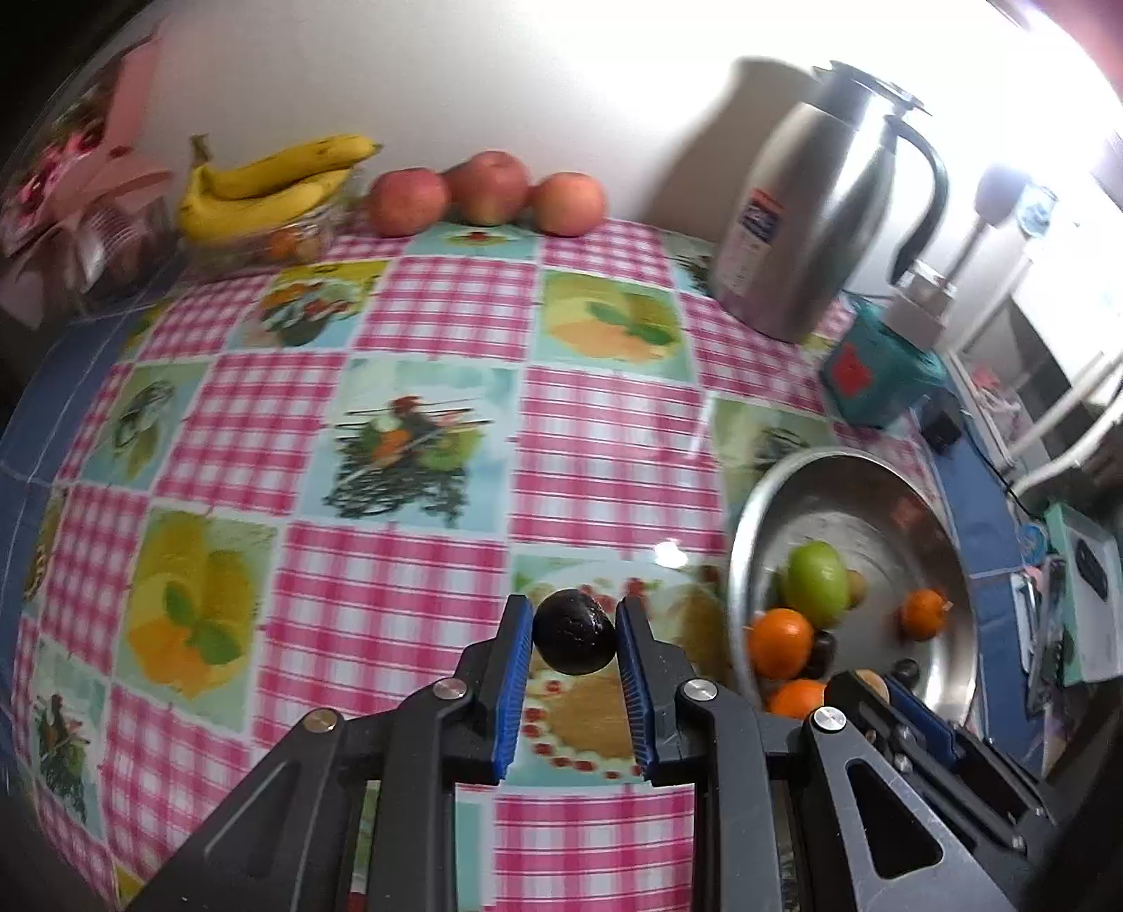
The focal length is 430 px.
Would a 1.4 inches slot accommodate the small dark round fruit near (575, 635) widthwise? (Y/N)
Y
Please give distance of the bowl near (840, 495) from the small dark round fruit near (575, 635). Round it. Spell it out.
nine inches
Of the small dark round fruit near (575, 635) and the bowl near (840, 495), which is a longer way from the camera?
the bowl
